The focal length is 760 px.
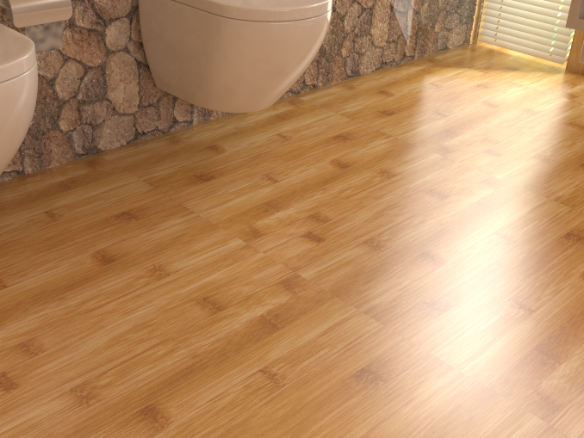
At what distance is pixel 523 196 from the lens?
2209 millimetres

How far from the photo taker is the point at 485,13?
137 inches

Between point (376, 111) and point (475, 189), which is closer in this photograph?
point (475, 189)

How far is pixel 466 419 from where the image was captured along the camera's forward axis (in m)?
1.40

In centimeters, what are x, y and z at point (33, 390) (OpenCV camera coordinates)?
(-48, 32, 141)

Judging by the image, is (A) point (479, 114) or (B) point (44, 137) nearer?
(B) point (44, 137)

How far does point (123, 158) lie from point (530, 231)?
1191 millimetres

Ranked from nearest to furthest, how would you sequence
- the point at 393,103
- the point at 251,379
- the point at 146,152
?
the point at 251,379 → the point at 146,152 → the point at 393,103

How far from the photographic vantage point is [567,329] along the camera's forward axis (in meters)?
1.66

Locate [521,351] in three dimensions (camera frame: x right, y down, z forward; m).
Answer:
(0.48, 0.28, 1.58)

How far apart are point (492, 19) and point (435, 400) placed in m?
2.47

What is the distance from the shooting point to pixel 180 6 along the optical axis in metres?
2.05

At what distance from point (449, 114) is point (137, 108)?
1.12m

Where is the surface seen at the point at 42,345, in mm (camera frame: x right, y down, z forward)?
(-499, 254, 1524)

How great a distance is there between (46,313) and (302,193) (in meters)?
0.82

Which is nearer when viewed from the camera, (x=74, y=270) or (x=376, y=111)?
(x=74, y=270)

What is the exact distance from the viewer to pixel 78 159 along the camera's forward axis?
2.25 m

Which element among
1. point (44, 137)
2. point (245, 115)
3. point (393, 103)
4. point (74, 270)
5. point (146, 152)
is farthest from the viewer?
point (393, 103)

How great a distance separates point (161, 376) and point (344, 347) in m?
0.38

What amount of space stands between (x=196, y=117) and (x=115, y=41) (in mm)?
414

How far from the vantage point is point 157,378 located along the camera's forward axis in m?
1.46

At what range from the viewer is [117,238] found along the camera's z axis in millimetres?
1896

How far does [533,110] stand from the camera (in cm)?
283
